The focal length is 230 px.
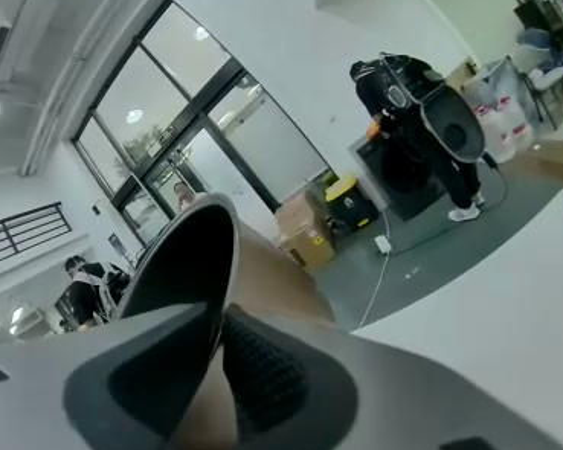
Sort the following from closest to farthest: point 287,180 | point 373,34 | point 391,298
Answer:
point 391,298, point 373,34, point 287,180

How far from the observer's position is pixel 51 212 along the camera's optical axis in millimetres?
3318

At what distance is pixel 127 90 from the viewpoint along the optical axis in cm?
295.5

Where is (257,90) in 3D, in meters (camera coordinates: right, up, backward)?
(-0.268, 1.836, -2.843)

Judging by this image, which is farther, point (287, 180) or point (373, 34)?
point (287, 180)

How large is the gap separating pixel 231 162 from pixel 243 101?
90.9 cm

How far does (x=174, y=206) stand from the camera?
143.65 inches

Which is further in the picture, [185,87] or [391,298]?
[185,87]

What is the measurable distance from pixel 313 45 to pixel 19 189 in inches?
238.29

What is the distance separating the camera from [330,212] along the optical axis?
2.76 meters

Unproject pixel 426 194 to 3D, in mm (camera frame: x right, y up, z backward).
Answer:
(1345, 245, -2052)

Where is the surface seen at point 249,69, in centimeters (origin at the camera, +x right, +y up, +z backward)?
(-32.9, 200.0, -256.1)

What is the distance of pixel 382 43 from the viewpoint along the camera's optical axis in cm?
223.1

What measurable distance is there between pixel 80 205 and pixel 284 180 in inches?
160.94

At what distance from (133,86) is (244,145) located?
2.29 meters

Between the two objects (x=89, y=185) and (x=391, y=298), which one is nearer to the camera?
(x=391, y=298)

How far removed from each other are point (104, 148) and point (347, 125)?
425.5 centimetres

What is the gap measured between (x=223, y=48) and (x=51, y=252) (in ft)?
15.34

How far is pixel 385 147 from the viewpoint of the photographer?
1.97 m

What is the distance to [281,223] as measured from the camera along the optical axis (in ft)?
9.65

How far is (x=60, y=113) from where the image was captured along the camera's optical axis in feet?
8.95

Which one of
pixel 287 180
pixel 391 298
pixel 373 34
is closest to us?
pixel 391 298

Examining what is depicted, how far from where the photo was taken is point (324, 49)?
92.47 inches
